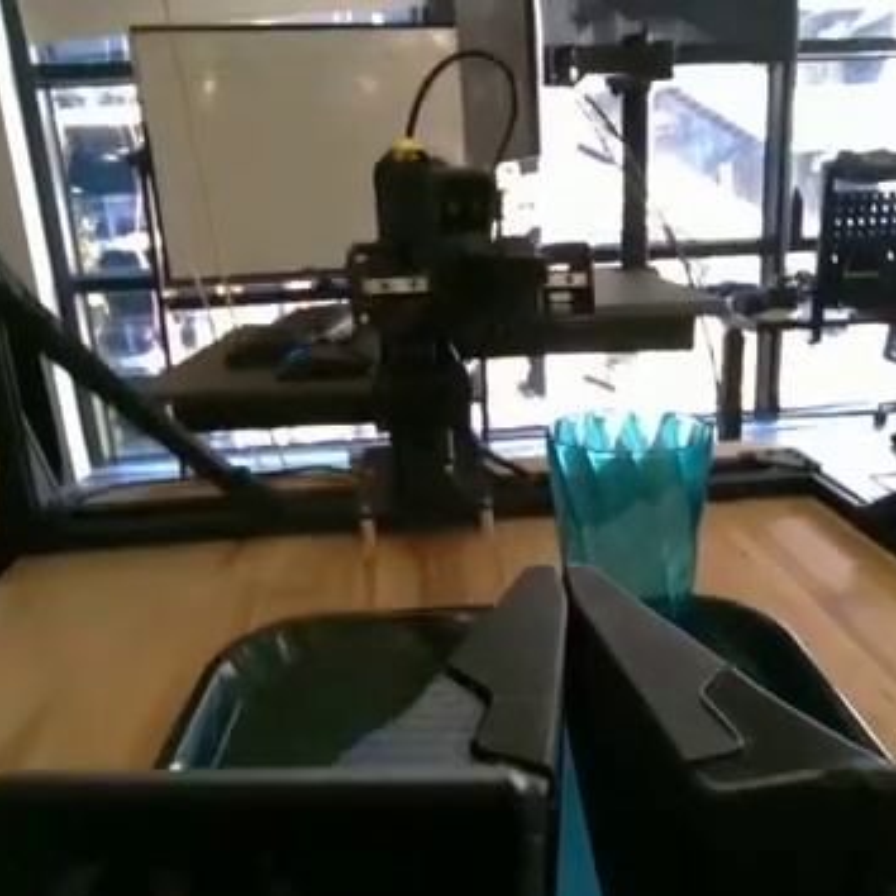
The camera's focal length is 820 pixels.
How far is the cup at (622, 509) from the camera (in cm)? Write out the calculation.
True size ≈ 8.8 cm
Edge pixels: (551, 499), (699, 521)
Size in pixels = √((699 − 551)² + (521 − 499)²) = 150 px
Depth = focal length × true size ÷ size in pixels = 820 × 8.8 ÷ 150 = 48.1 cm
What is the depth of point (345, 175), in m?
2.998
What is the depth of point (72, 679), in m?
0.519
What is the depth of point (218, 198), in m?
2.962
